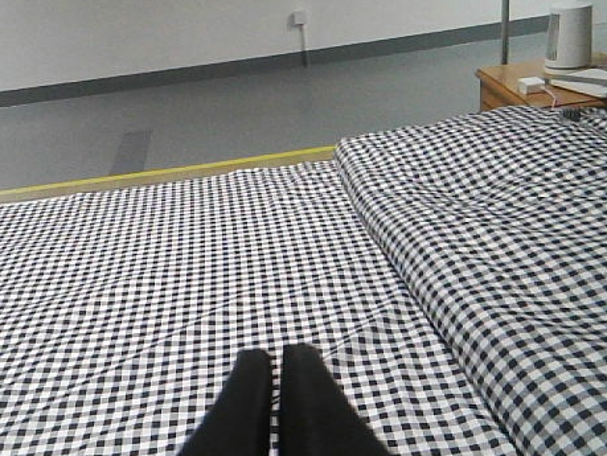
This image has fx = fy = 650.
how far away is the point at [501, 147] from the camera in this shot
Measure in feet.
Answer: I'd estimate 4.1 feet.
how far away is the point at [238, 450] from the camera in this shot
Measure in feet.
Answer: I'd estimate 0.3 feet.
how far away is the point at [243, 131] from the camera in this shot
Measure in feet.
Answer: I'd estimate 11.7 feet.
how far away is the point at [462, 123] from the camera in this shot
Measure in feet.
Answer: I'd estimate 4.6 feet.
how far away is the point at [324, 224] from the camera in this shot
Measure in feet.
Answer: I'd estimate 4.0 feet.
